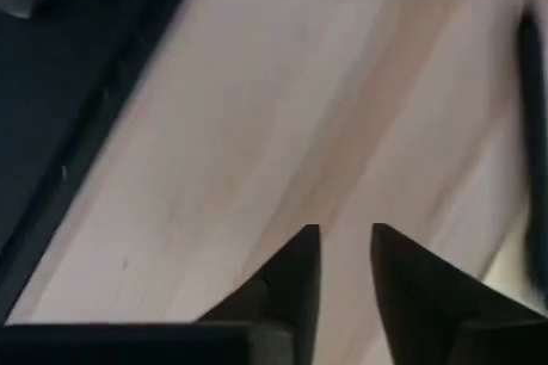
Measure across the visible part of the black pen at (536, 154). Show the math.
Physical size ≈ 13.4 cm
Endpoints: (530, 2), (542, 297)
Apparent size = √((542 − 530)² + (297 − 2)²) = 295 px
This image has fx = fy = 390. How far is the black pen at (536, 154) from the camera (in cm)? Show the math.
Distance = focal length × physical size / apparent size = 390 × 13.4 / 295 = 17.7 cm
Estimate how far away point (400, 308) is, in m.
0.081
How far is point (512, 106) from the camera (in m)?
0.170
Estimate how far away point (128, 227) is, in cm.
14.7
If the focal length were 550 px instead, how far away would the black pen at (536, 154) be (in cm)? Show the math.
Distance = focal length × physical size / apparent size = 550 × 13.4 / 295 = 25.0 cm
